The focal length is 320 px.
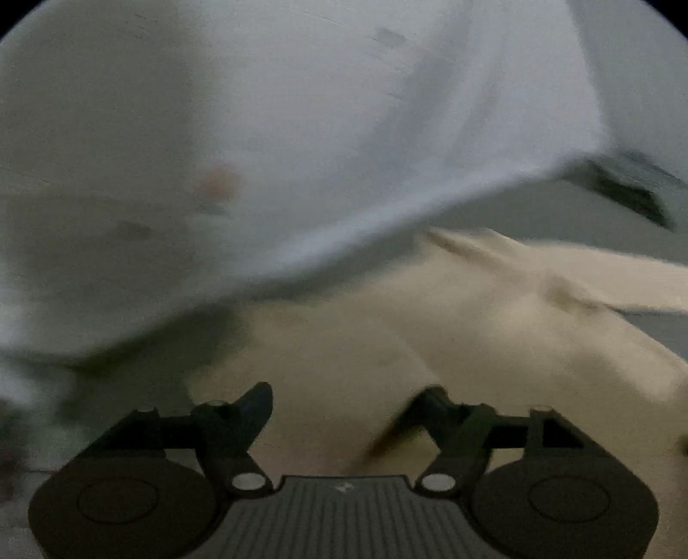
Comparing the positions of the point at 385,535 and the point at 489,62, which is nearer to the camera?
the point at 385,535

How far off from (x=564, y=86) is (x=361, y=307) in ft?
2.202

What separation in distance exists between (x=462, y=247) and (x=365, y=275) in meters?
0.121

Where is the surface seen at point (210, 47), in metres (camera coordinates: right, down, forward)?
(-0.139, -0.280, 0.238)

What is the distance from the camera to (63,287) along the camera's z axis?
0.296m

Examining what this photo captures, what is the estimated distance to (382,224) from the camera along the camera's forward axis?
461 mm

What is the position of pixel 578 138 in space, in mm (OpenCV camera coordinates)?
(556, -396, 515)

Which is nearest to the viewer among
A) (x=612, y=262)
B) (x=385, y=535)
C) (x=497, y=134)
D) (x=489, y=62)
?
(x=385, y=535)

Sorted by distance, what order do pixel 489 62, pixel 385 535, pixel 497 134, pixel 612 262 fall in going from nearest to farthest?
pixel 385 535 < pixel 612 262 < pixel 489 62 < pixel 497 134

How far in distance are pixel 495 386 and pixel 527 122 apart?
54.4 cm

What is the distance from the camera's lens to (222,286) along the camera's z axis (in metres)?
0.395

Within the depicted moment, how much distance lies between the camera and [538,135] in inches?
19.31

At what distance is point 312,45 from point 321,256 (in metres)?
0.279

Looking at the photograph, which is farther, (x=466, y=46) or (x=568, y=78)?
(x=568, y=78)

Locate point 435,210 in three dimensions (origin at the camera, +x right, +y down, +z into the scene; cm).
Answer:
(15.3, -15.7, 48.6)

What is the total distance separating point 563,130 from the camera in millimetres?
497

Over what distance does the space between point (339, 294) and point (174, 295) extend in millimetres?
211

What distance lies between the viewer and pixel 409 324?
29.8 cm

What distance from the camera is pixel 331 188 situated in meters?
0.391

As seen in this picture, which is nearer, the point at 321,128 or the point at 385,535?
the point at 385,535

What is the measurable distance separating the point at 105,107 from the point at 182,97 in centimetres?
9.0

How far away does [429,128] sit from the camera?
1.325ft

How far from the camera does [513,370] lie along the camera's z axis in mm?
230
